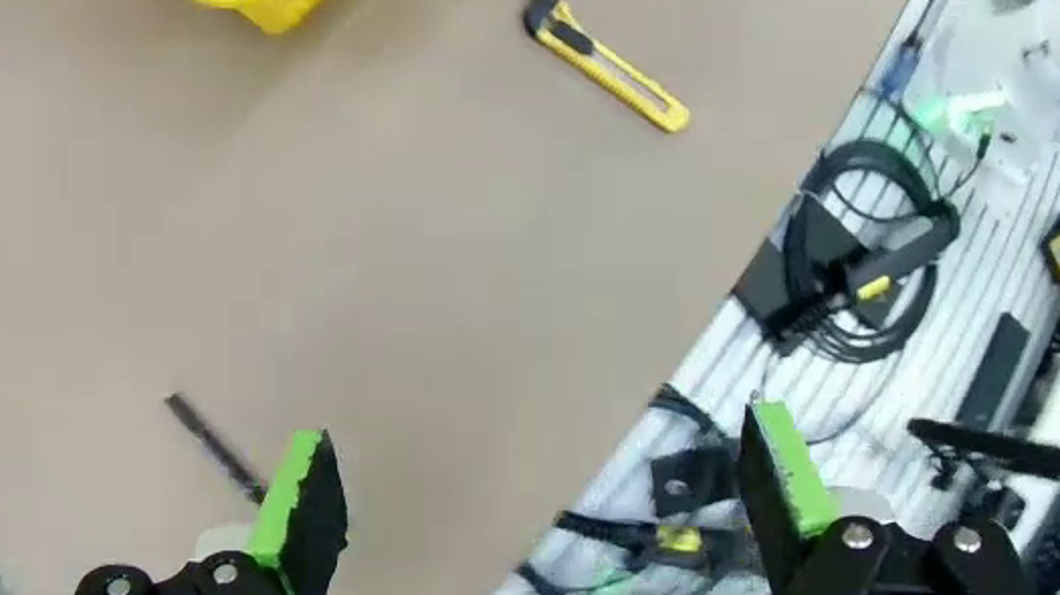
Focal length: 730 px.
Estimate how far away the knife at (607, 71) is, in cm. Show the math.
Real size ≈ 14.4 cm
Edge pixels: (527, 1), (676, 132)
Size in the image = √((676 − 527)² + (132 − 1)²) = 198 px
Depth = focal length × real size / size in the image = 730 × 14.4 / 198 = 53.1 cm
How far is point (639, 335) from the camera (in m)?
0.52
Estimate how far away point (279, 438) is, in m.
0.47
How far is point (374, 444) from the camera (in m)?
0.48
